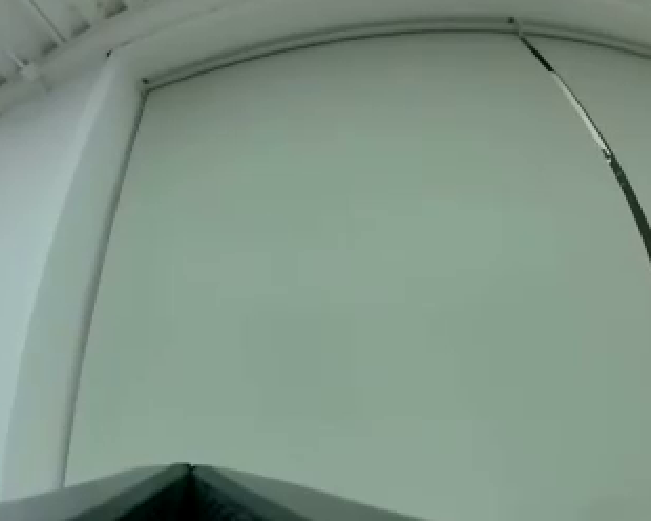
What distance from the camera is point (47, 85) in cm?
120.7

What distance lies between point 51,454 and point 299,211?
1.00 metres

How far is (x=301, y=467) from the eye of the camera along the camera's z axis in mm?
608

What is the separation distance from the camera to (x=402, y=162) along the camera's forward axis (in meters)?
0.97

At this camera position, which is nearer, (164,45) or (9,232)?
(9,232)

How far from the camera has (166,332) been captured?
0.75 meters

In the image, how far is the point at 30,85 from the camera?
3.880ft

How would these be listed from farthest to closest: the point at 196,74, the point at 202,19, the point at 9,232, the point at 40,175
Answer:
the point at 196,74 > the point at 202,19 > the point at 40,175 > the point at 9,232

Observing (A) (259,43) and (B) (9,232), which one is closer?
(B) (9,232)

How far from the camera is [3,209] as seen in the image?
32.03 inches

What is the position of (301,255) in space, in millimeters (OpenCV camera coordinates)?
(-60, -14, 841)

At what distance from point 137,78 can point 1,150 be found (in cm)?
81.5

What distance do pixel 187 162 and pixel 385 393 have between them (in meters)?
0.94

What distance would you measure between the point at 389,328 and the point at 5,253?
3.979 ft

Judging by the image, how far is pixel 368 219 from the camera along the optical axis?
883 millimetres

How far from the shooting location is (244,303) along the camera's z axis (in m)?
0.78

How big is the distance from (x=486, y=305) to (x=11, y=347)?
1211 mm

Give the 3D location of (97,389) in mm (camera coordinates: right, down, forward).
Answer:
(-611, 357, 670)

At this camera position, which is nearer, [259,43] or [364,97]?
[364,97]

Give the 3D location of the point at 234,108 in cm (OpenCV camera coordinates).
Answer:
(-30.6, -58.7, 115.0)

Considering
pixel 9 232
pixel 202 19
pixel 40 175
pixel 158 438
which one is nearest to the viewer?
pixel 158 438

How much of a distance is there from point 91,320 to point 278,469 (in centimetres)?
70.7

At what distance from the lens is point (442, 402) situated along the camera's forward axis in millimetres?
675
